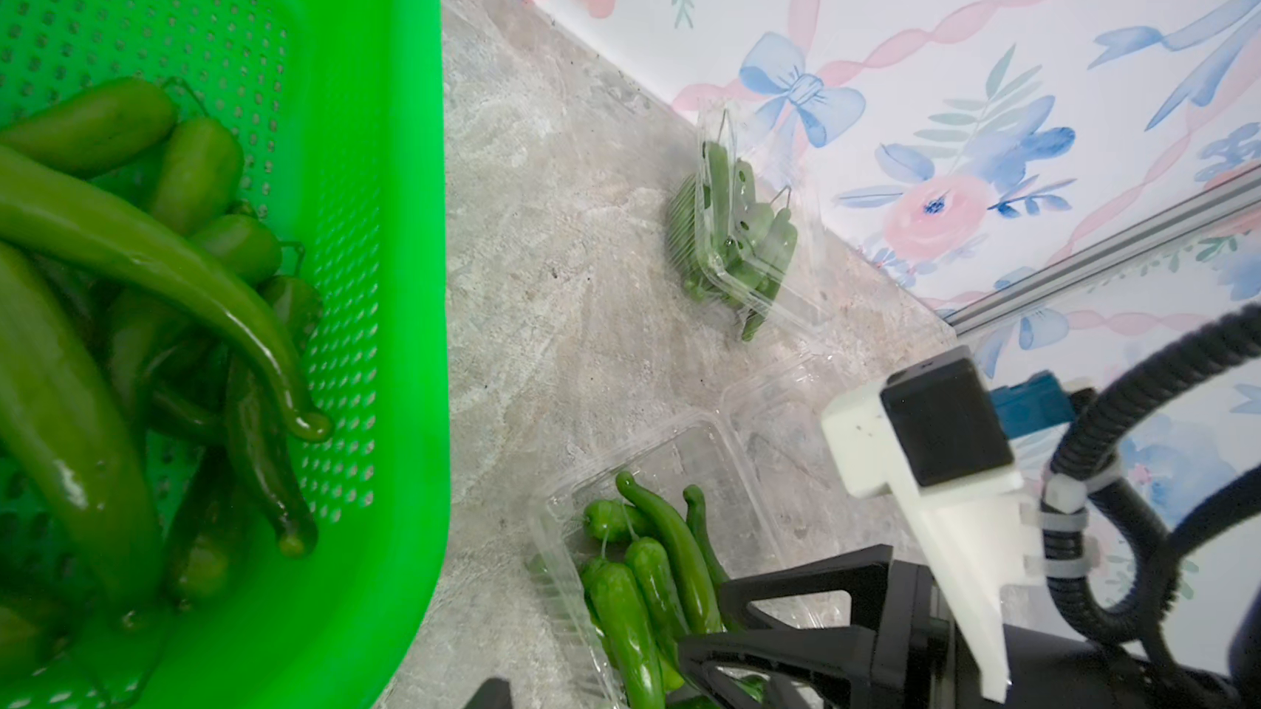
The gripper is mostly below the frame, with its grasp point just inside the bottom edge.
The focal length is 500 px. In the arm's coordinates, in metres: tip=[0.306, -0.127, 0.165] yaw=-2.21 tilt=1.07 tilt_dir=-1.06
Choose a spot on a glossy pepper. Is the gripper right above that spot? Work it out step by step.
Glossy pepper: at (258, 447)
Spot straight below the gripper: (423, 684)
Error right in the picture ≈ -0.075 m
Error up in the picture ≈ 0.065 m
Picture right, in the arm's axes = (cos(yaw), sin(yaw)) = (cos(-2.21), sin(-2.21)) = (-0.597, -0.803)
Picture up, in the arm's axes = (-sin(yaw), cos(yaw)) = (0.803, -0.597)
Move = error right * picture right + error up * picture up = -0.075 * (-0.597, -0.803) + 0.065 * (0.803, -0.597) = (0.097, 0.021) m
Target = tip + move = (0.306, -0.127) + (0.097, 0.021) = (0.403, -0.106) m
Distance to move = sqrt(0.097^2 + 0.021^2) = 0.099 m
Lined up (within 0.02 m)? 0.099 >= 0.02, so no
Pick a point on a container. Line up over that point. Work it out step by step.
Container: at (750, 450)
Spot straight below the gripper: (423, 684)
Error right in the picture ≈ 0.209 m
Error up in the picture ≈ 0.145 m
Picture right, in the arm's axes = (cos(yaw), sin(yaw)) = (cos(-2.21), sin(-2.21)) = (-0.597, -0.803)
Picture up, in the arm's axes = (-sin(yaw), cos(yaw)) = (0.803, -0.597)
Move = error right * picture right + error up * picture up = 0.209 * (-0.597, -0.803) + 0.145 * (0.803, -0.597) = (-0.008, -0.254) m
Target = tip + move = (0.306, -0.127) + (-0.008, -0.254) = (0.298, -0.381) m
Distance to move = sqrt((-0.008)^2 + (-0.254)^2) = 0.254 m
Lined up before moving (within 0.02 m)? 0.254 >= 0.02, so no
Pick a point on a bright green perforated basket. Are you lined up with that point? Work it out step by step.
Bright green perforated basket: at (306, 49)
Spot straight below the gripper: (423, 684)
Error right in the picture ≈ -0.111 m
Error up in the picture ≈ 0.272 m
Picture right, in the arm's axes = (cos(yaw), sin(yaw)) = (cos(-2.21), sin(-2.21)) = (-0.597, -0.803)
Picture up, in the arm's axes = (-sin(yaw), cos(yaw)) = (0.803, -0.597)
Move = error right * picture right + error up * picture up = -0.111 * (-0.597, -0.803) + 0.272 * (0.803, -0.597) = (0.285, -0.073) m
Target = tip + move = (0.306, -0.127) + (0.285, -0.073) = (0.591, -0.200) m
Distance to move = sqrt(0.285^2 + (-0.073)^2) = 0.294 m
Lined up (within 0.02 m)? 0.294 >= 0.02, so no
